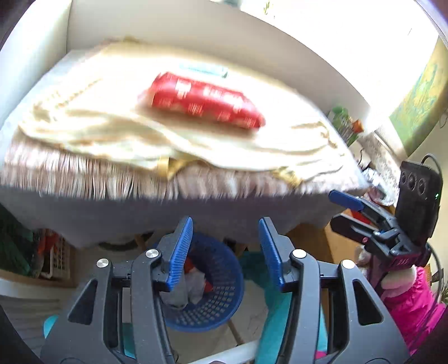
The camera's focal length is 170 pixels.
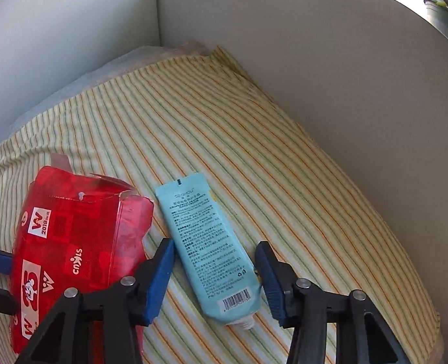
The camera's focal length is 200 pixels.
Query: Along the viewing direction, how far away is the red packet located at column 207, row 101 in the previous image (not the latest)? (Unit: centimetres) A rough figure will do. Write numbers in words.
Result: eighteen centimetres
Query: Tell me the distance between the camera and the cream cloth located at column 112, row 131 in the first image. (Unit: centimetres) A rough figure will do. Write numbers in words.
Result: fourteen centimetres
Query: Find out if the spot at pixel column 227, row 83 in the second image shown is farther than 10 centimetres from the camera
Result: yes
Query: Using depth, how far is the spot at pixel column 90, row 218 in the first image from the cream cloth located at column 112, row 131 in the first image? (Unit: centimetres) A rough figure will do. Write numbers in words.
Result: twelve centimetres
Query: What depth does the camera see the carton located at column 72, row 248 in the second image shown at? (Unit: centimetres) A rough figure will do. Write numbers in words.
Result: nine centimetres
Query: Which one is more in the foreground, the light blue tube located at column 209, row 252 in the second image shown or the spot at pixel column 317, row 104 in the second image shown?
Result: the light blue tube located at column 209, row 252 in the second image shown
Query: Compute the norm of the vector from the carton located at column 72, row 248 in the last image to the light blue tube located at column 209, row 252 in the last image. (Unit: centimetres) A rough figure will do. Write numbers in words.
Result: nine centimetres
